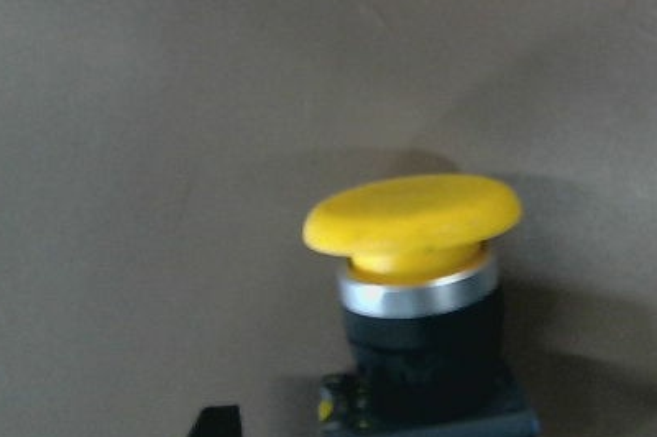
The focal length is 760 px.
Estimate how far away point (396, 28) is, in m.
0.154
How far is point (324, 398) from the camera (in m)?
0.146
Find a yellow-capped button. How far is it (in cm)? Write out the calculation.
Pixel: (408, 230)
Endpoints: (312, 248), (521, 210)
Size in pixels = √((521 - 312)² + (248 - 210)²) = 212 px
Real size ≈ 3.7 cm
Distance = focal length × real size / size in pixels = 760 × 3.7 / 212 = 13.3 cm
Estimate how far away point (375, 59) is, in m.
0.154
